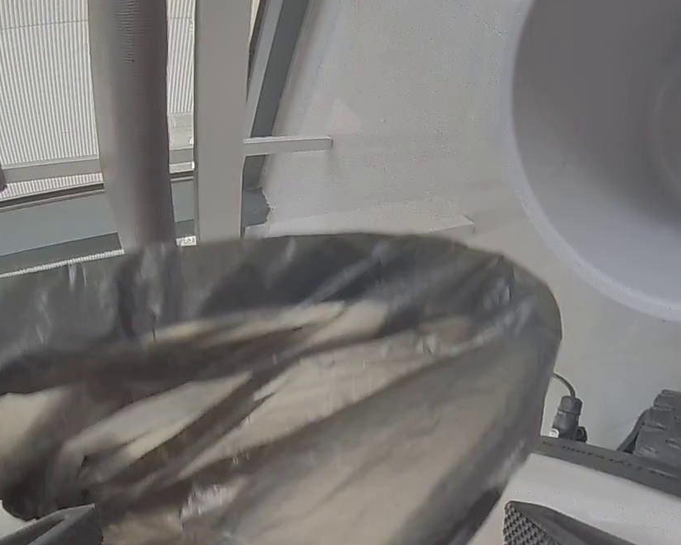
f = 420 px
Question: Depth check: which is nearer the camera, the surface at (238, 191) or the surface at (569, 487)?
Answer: surface at (569, 487)

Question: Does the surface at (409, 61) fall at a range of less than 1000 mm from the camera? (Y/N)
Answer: Y

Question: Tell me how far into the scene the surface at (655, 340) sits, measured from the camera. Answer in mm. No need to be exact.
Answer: 409

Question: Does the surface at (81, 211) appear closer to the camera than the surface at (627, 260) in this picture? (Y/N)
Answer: N

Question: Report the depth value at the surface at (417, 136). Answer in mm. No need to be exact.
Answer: 649

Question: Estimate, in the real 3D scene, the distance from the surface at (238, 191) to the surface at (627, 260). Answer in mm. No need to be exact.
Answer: 297

